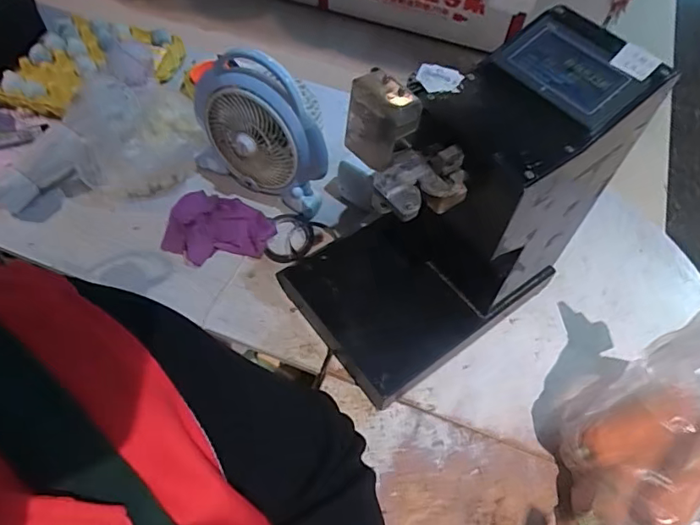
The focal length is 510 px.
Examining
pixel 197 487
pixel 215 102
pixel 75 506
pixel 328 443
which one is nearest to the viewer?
pixel 75 506

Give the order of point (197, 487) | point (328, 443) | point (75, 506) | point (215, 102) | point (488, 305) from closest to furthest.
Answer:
point (75, 506) → point (197, 487) → point (328, 443) → point (488, 305) → point (215, 102)

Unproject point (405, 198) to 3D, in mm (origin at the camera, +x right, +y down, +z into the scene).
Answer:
(54, -62, 494)

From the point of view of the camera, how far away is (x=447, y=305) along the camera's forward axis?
764 millimetres

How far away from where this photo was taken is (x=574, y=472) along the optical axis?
0.66 metres

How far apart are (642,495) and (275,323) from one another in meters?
0.54

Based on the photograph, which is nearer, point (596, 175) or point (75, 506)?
point (75, 506)

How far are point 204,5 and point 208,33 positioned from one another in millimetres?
126

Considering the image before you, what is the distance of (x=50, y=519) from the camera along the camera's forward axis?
19.1cm

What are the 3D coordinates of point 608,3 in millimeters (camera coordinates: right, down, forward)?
(1011, -1013, 2004)

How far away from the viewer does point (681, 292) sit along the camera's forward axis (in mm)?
840

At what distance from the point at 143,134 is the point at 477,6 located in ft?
5.65

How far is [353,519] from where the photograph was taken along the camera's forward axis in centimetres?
36.6

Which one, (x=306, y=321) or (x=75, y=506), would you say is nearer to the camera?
(x=75, y=506)

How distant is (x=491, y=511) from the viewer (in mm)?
663

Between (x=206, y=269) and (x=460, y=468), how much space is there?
50.0cm

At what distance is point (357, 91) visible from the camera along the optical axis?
53.0cm

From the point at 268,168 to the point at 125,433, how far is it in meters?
0.69

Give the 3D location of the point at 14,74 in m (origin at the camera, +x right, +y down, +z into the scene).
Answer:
(-0.673, -0.376, 1.026)

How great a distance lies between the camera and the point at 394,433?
71.8 centimetres

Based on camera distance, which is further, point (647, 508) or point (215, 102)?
point (215, 102)

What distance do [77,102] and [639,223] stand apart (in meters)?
1.03

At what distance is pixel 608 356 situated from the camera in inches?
31.02
